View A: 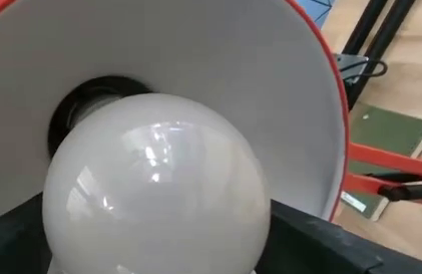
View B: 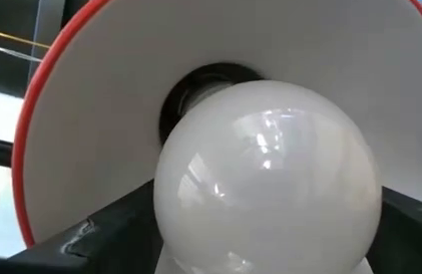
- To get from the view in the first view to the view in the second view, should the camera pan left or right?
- left
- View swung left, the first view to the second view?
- yes
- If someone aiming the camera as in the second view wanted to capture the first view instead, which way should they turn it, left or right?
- right
